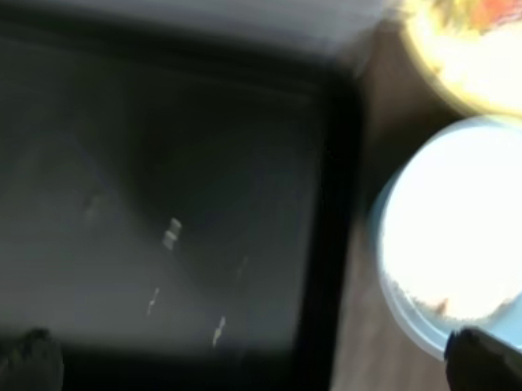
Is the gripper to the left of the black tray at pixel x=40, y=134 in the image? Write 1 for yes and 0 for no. 0
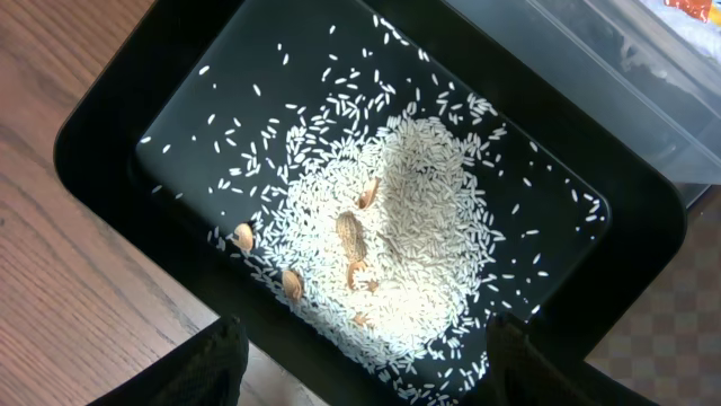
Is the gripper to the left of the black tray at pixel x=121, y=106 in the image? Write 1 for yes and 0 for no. 0
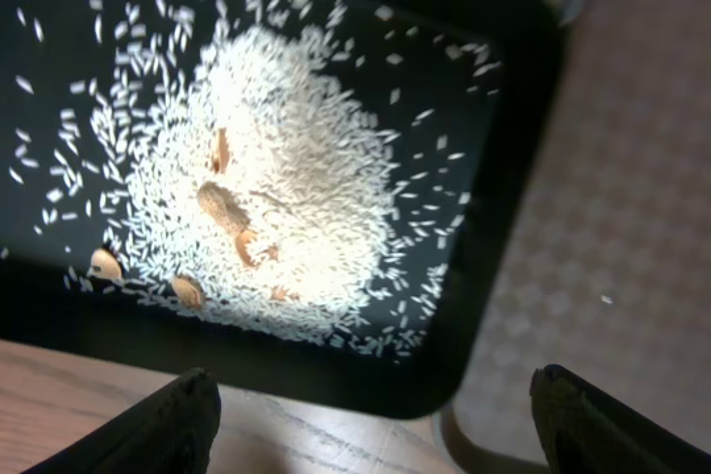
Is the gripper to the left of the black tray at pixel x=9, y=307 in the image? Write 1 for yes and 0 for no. 0
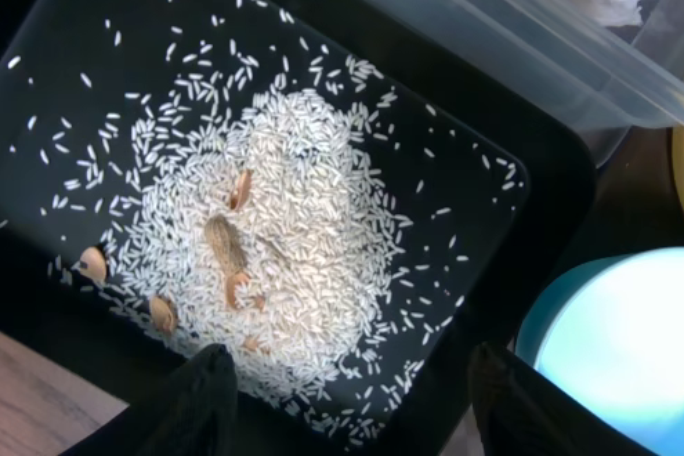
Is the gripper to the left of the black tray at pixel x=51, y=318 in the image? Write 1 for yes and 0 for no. 0
